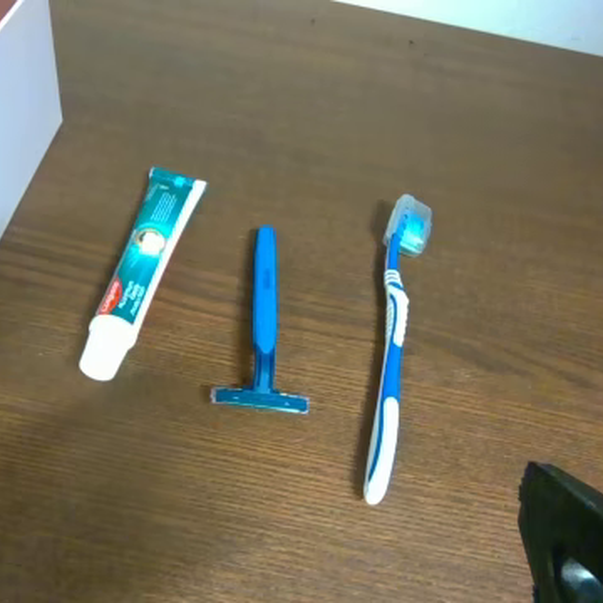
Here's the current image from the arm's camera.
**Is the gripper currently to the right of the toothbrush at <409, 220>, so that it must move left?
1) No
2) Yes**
1

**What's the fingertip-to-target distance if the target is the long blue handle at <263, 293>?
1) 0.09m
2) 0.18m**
2

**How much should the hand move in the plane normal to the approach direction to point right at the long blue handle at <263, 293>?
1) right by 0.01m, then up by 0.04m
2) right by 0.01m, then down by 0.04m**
2

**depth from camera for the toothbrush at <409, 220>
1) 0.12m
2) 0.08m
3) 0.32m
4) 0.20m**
3

